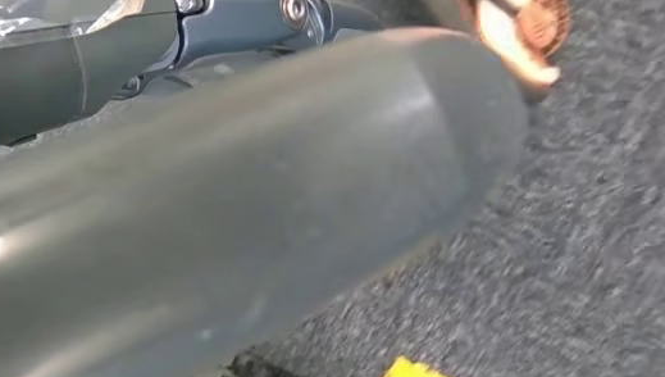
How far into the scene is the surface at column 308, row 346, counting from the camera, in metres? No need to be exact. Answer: 0.73
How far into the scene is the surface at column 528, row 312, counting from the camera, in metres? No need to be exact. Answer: 0.70
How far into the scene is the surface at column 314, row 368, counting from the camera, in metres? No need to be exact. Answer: 0.73
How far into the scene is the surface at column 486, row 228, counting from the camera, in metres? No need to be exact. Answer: 0.72
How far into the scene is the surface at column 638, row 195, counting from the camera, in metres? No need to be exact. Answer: 0.70
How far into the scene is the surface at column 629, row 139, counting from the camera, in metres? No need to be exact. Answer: 0.70
